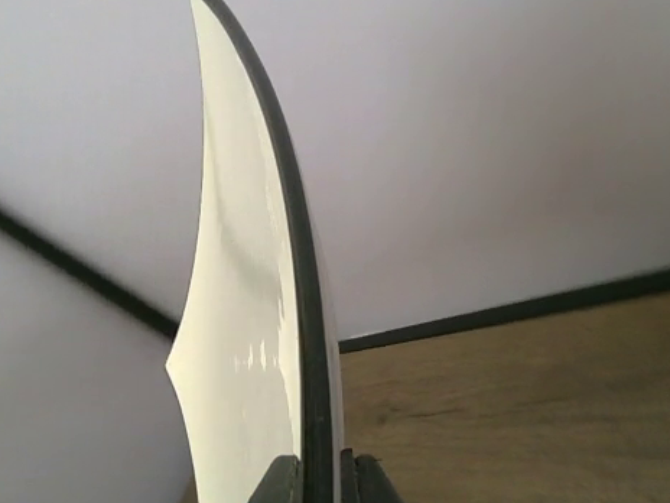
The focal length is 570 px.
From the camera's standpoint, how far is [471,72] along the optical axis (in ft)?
1.251

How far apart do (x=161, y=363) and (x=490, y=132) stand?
675mm

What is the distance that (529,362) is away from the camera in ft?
1.565

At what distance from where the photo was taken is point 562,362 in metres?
0.452

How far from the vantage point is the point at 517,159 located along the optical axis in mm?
424

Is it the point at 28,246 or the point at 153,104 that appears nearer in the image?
the point at 153,104

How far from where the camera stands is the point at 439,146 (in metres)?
0.439

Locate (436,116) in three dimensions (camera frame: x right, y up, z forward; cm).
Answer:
(7.4, 9.7, 41.8)

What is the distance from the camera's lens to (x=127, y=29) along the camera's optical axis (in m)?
0.449

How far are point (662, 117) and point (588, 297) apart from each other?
18.2cm

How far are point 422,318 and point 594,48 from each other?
366 millimetres

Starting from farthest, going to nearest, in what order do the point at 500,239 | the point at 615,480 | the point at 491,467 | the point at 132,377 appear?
1. the point at 132,377
2. the point at 500,239
3. the point at 491,467
4. the point at 615,480

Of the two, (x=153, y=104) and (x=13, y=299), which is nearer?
(x=153, y=104)

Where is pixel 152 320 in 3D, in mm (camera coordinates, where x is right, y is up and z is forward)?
(-290, -109, 879)

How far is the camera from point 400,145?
450mm

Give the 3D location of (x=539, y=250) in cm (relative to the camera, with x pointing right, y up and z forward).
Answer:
(17.5, 0.0, 49.1)

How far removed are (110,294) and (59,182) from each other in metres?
0.231

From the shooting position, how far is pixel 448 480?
0.462m

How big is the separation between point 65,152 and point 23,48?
136 millimetres

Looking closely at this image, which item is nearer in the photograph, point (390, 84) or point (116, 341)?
point (390, 84)

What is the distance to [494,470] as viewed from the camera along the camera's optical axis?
1.428 ft

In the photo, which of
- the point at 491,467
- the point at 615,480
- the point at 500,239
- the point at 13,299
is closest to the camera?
the point at 615,480

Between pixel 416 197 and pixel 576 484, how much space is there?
25.2 cm
